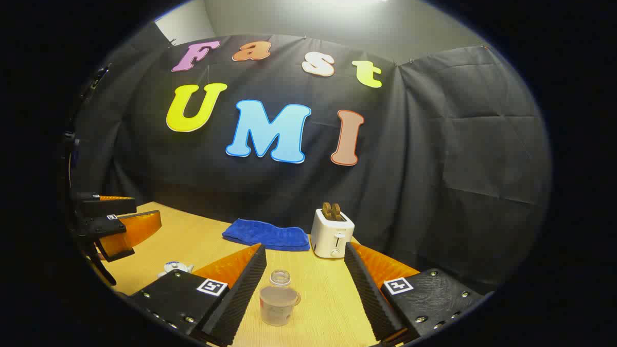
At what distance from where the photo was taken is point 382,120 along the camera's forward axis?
0.74m

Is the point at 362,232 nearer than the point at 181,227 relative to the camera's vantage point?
No

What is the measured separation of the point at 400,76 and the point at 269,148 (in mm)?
946

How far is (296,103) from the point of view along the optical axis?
0.67m

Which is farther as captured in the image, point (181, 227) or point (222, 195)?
point (222, 195)

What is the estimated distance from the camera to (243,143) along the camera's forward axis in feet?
2.10

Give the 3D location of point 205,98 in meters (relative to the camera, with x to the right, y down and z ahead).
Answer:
(-0.497, -0.414, 0.599)

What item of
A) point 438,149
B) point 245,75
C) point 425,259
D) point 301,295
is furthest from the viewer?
point 245,75

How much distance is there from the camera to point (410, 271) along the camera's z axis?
0.07m

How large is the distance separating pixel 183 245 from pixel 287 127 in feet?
2.15

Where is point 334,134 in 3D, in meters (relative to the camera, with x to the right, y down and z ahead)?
(0.113, -0.192, 0.696)

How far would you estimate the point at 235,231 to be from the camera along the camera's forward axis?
53.5 cm

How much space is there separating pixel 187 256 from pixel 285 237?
0.37m

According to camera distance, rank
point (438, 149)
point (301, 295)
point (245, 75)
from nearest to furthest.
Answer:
point (301, 295), point (438, 149), point (245, 75)

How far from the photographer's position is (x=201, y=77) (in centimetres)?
58.7

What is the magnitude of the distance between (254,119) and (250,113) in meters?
0.04

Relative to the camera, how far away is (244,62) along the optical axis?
24.64 inches

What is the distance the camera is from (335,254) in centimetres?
47.3

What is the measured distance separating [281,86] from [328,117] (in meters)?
0.28

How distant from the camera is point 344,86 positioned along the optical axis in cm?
70.4

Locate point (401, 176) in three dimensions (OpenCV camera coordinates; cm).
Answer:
(45.6, 1.3, 71.1)

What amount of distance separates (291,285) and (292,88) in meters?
0.85

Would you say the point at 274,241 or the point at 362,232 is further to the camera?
the point at 362,232
